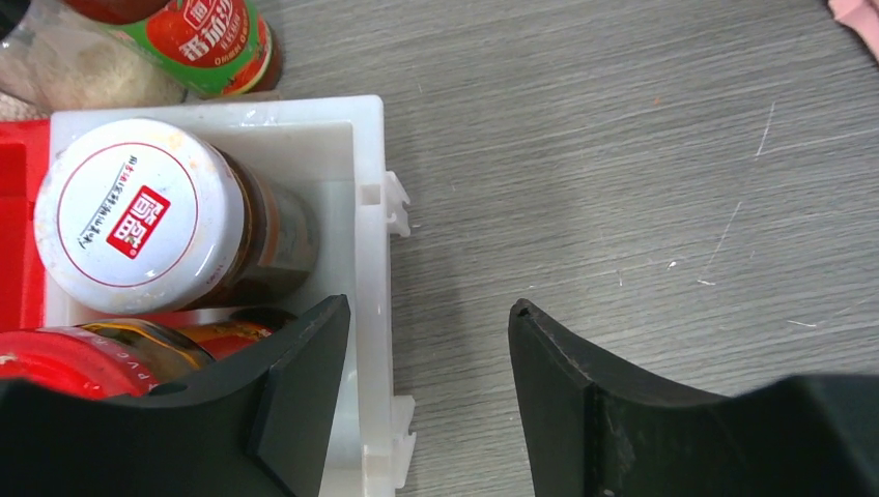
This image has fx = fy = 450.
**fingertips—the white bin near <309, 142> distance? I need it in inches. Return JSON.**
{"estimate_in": 3.1}

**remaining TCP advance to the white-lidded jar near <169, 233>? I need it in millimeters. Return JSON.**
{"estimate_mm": 8}

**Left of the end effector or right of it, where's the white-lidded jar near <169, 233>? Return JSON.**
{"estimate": "left"}

